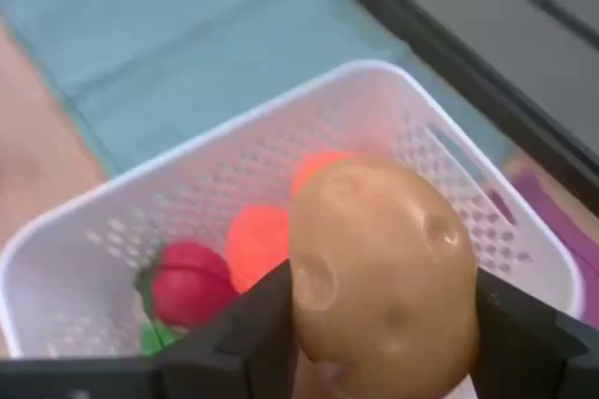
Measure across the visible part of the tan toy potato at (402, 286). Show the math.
Real size ≈ 3.9 cm
Opposite edges: (292, 294), (475, 282)
Size in pixels = sqrt((475 - 292)^2 + (294 - 282)^2) = 183 px
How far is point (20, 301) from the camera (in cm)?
15.0
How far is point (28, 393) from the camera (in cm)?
3.7
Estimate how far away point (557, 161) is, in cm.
26.7
